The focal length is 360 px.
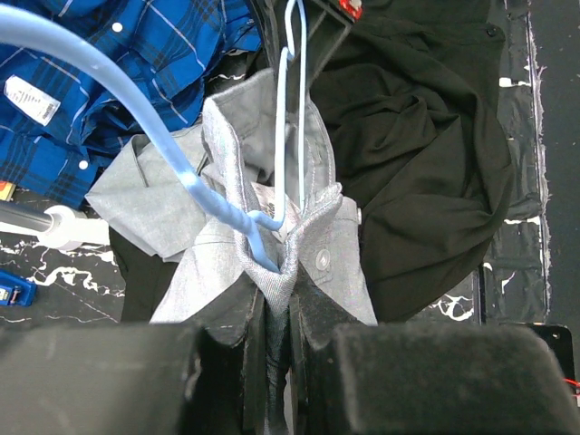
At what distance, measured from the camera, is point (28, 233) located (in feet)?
1.54

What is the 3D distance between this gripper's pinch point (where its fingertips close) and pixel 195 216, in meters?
0.28

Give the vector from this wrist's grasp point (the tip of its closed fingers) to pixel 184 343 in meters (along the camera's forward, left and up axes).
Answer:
(-0.112, 0.009, 0.006)

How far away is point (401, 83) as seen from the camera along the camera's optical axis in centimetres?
42.2

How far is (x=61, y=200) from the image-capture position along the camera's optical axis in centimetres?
45.9

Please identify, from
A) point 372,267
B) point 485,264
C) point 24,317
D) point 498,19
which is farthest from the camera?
point 24,317

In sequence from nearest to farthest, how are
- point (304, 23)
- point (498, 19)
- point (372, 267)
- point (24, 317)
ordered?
point (304, 23), point (372, 267), point (498, 19), point (24, 317)

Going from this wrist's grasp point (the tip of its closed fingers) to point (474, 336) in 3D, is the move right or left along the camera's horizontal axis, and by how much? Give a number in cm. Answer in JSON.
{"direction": "right", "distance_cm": 2.0}

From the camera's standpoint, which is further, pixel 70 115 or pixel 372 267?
pixel 70 115

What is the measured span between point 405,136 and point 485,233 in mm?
126

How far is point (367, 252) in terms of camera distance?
1.209 ft

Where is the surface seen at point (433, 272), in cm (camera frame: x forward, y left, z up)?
(37.0, -15.7, -5.5)

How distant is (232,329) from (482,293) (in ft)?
1.29

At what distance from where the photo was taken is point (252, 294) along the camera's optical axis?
0.335 ft

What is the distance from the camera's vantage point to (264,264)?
0.351 ft

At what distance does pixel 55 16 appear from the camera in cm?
41.7

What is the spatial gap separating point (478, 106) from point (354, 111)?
12.8 centimetres

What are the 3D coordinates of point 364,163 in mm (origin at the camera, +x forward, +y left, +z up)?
(383, -88, 61)

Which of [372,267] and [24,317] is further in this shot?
[24,317]

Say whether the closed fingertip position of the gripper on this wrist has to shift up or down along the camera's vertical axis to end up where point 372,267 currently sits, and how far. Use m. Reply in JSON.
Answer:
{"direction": "down", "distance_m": 0.031}

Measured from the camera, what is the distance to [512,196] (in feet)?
1.30

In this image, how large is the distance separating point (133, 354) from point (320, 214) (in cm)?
11.6

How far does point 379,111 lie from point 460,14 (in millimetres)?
174

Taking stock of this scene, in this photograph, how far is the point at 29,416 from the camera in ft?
0.10

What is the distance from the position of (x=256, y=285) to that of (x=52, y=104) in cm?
47.1

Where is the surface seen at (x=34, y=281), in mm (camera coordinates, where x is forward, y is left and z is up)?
(475, 336, -83)

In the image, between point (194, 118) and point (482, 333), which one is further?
point (194, 118)
